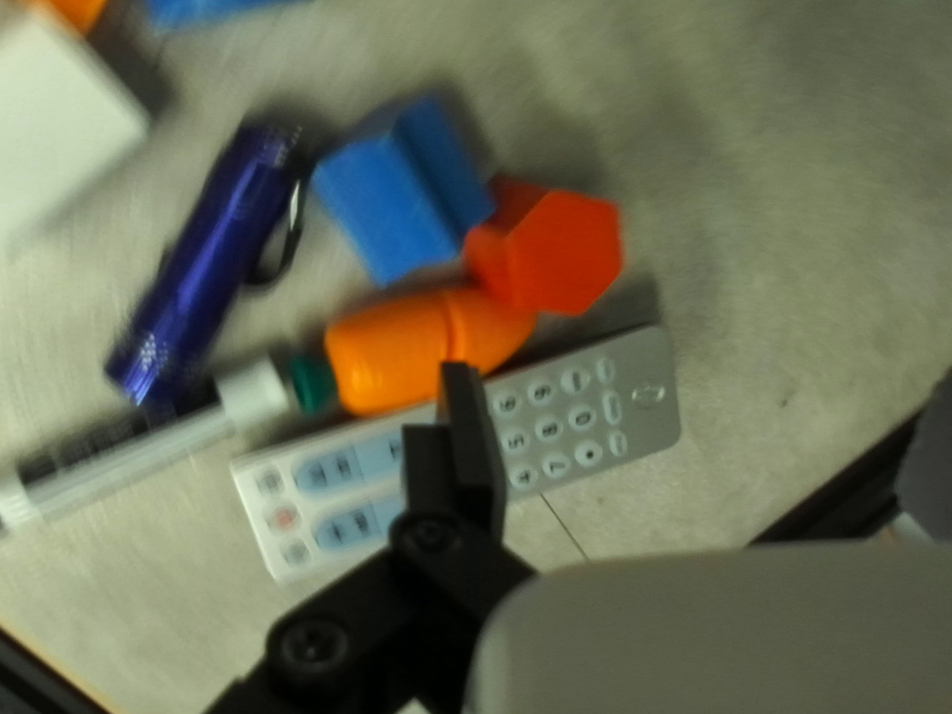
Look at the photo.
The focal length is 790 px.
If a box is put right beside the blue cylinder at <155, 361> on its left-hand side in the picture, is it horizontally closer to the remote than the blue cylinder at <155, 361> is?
No.
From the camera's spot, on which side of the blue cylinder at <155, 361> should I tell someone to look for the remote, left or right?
Right.
